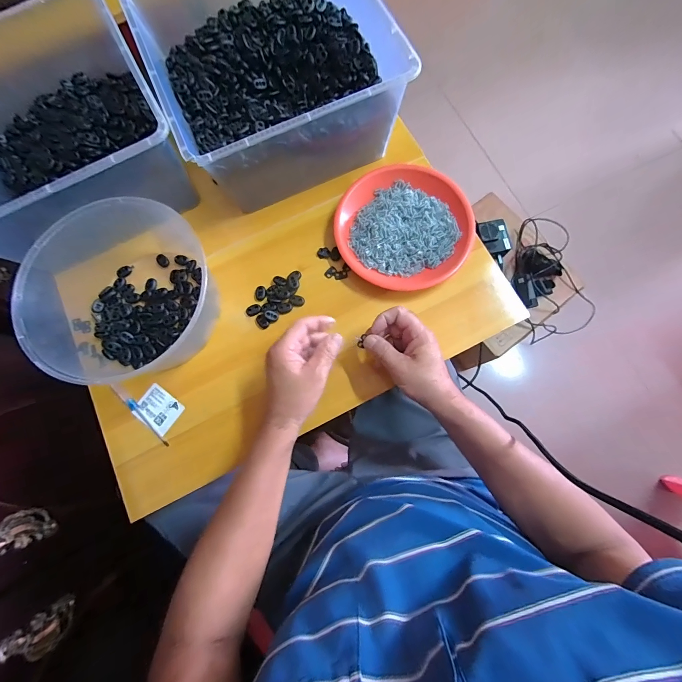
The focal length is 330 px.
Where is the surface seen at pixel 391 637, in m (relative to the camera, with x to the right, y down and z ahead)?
(0.037, 0.215, 0.239)

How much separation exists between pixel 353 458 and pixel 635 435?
0.851 metres

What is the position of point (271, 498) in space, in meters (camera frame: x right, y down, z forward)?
(-0.074, 0.170, 0.356)

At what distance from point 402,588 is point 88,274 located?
22.55 inches

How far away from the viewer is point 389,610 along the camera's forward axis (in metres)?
0.260

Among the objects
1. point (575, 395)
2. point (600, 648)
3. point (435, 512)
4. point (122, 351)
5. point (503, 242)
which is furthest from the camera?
point (575, 395)

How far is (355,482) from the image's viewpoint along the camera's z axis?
0.499 meters

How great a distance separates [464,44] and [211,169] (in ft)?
6.004

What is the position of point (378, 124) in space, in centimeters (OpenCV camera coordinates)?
(5.3, -30.1, 44.4)

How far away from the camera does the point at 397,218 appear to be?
461 mm

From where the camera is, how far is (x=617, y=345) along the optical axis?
927 mm

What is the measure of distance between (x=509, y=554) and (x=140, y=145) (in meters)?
0.561

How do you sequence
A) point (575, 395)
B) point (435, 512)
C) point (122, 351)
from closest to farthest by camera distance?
point (435, 512) → point (122, 351) → point (575, 395)

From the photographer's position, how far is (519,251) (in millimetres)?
740

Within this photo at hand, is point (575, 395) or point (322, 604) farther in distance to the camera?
point (575, 395)

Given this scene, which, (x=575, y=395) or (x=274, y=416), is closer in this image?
(x=274, y=416)

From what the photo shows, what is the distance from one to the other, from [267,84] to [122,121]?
0.233m

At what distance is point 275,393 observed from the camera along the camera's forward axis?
358 millimetres

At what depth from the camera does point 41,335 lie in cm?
40.1

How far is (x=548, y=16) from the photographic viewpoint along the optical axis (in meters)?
1.331

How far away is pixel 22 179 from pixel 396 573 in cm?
73.2

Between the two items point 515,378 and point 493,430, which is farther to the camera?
point 515,378

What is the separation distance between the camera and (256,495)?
13.26 inches
